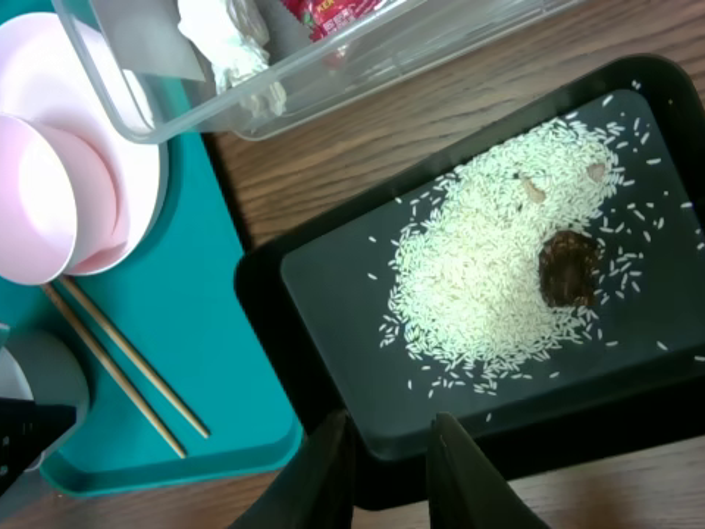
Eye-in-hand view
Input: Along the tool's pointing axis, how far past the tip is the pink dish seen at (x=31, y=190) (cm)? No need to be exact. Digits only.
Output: 29
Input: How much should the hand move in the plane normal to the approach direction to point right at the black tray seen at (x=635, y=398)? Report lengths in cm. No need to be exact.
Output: right: 14; down: 12
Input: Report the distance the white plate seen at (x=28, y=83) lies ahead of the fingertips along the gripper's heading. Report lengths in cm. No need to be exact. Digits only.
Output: 31
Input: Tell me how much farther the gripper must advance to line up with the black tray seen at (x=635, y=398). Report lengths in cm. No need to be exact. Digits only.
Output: 15
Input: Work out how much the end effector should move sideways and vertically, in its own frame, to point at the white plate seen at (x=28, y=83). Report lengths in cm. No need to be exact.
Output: left: 28; up: 5
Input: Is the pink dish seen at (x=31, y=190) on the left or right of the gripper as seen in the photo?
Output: left
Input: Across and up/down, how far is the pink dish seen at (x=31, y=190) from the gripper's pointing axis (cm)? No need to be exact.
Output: left: 28; down: 3
